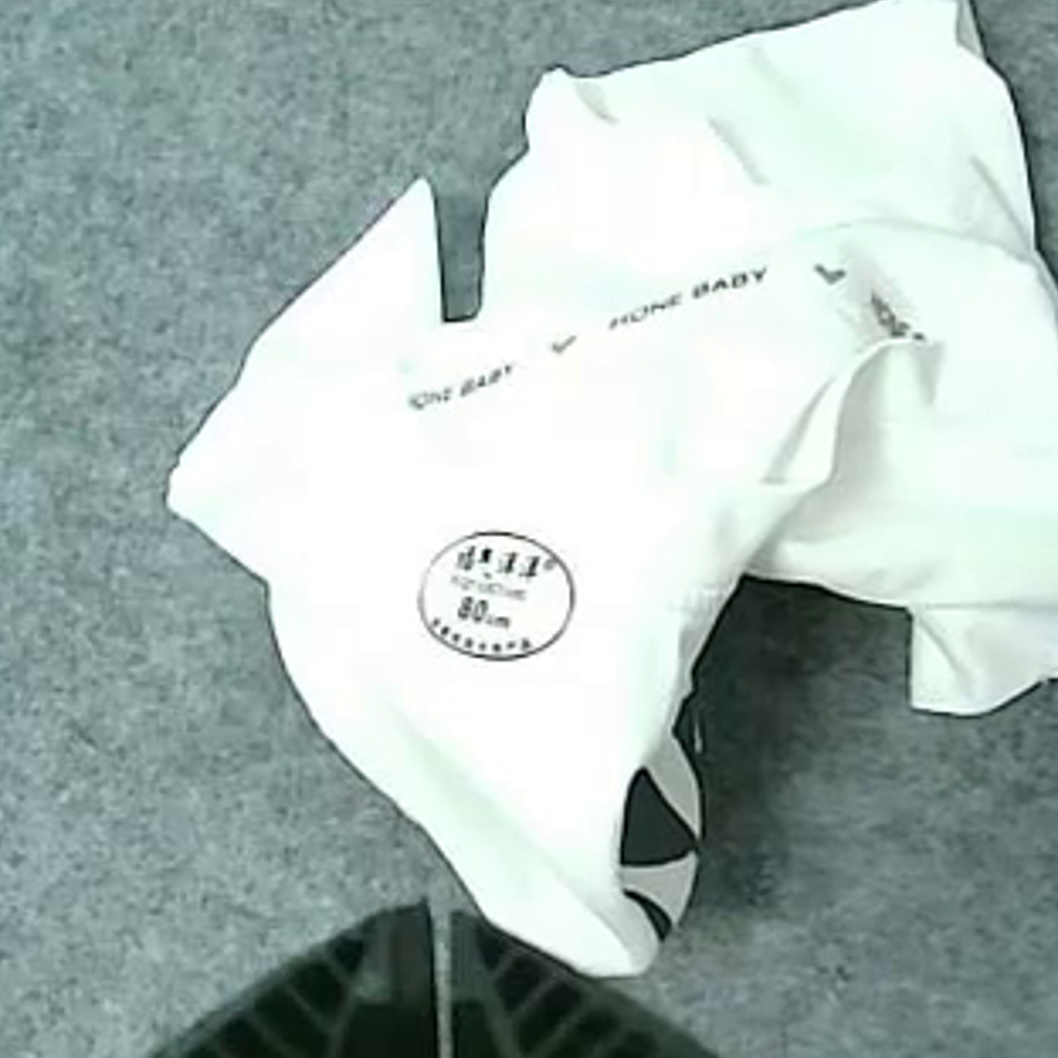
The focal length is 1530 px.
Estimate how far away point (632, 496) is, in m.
0.252
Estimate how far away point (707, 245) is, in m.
0.300
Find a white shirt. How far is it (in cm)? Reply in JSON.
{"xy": [676, 445], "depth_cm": 25.4}
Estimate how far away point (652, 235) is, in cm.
30.7
